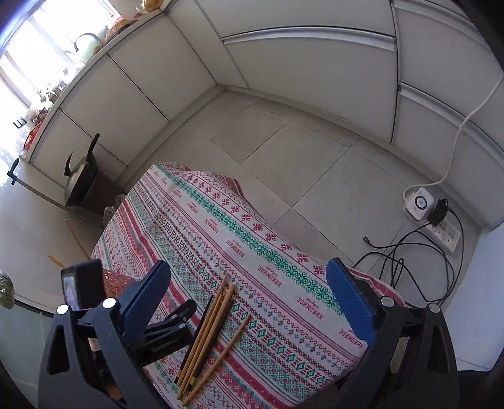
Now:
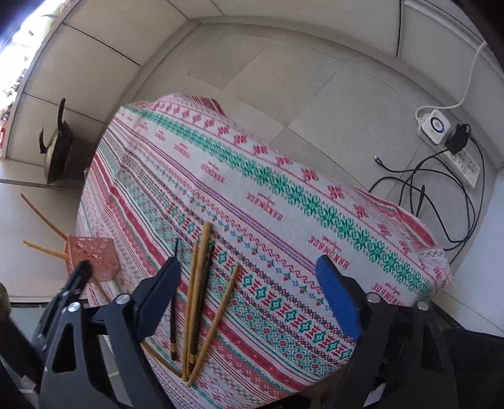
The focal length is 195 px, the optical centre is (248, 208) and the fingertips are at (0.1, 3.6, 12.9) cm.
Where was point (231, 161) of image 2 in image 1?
[250, 243]
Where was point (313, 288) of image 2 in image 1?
[298, 331]
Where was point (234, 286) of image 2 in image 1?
[242, 328]
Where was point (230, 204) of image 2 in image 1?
[246, 272]
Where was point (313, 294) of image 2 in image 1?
[297, 335]
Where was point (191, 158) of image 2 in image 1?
[219, 234]
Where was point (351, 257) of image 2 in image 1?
[324, 311]
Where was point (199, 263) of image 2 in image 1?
[219, 313]
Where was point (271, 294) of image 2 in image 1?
[268, 334]
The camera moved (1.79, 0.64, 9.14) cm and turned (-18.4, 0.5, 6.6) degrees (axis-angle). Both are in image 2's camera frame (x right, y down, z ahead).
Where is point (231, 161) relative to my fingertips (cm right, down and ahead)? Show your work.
Same point in image 1: (250, 243)
Lens distortion: small
Without the rotation = (250, 243) rotated by (18.4, -0.5, -6.6) degrees = (249, 180)
Parallax in y = 180 − 161 = 19 px
Pixels from centre = 180 − 208 = -28 px
Depth = (focal length × move down − pixels from centre × move ahead) ÷ parallax = (195 × 0.64 − (-28) × 9.14) ÷ 19 = (124.8 − (-255.92)) ÷ 19 = 380.72 ÷ 19 = 20.0 cm
Right of the camera = (x − centre x) × depth ÷ focal length = (231 − 248) × 20.0 ÷ 195 = -1.7 cm
Down from the camera = (y − centre y) × depth ÷ focal length = (161 − 208) × 20.0 ÷ 195 = -4.8 cm
From the fingertips = (right, down, depth) − fingertips = (-1.7, -4.8, 20.0) − (0.1, 3.6, 12.9) = (-1.8, -8.4, 7.1) cm
Between the fingers? no
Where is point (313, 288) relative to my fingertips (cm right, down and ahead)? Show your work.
Same point in image 1: (298, 331)
Lens distortion: too large to triangulate
Depth ≈ 15.0 cm
Right of the camera ≈ 5.5 cm
Down from the camera ≈ 6.9 cm
From the fingertips = (right, down, depth) − fingertips = (5.5, 6.9, 15.0) − (0.1, 3.6, 12.9) = (5.4, 3.3, 2.1) cm
Between the fingers? no
